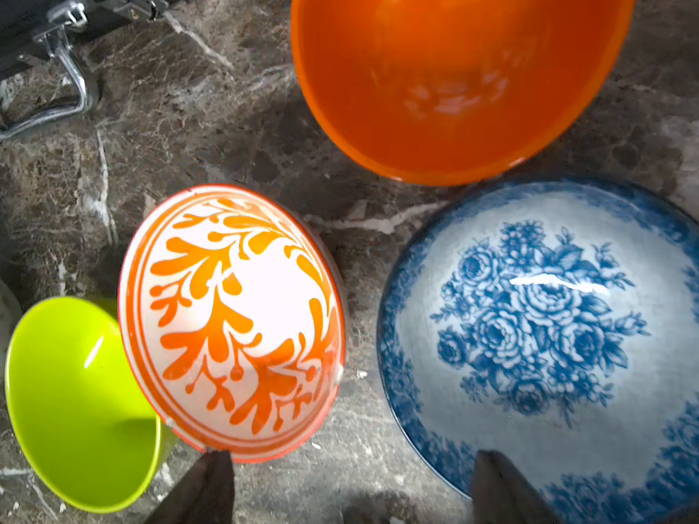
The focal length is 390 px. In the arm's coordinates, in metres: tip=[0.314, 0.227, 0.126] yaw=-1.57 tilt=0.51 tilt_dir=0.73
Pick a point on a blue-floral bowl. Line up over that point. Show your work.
Blue-floral bowl: at (569, 344)
Going straight down, the gripper lands at: (408, 361)
Offset right in the image ≈ 0.063 m
Offset up in the image ≈ 0.003 m
Image right, in the arm's axes = (cos(yaw), sin(yaw)) = (cos(-1.57), sin(-1.57)) = (0.001, -1.000)
Image up, in the arm's axes = (-sin(yaw), cos(yaw)) = (1.000, 0.001)
Move = offset right × image right + offset up × image up = 0.063 × (0.001, -1.000) + 0.003 × (1.000, 0.001) = (0.003, -0.063) m
Target = tip + move = (0.314, 0.227) + (0.003, -0.063) = (0.317, 0.164) m
Distance to move = √(0.003² + (-0.063)²) = 0.063 m
Already lined up (within 0.02 m)? 0.063 ≥ 0.02, so no
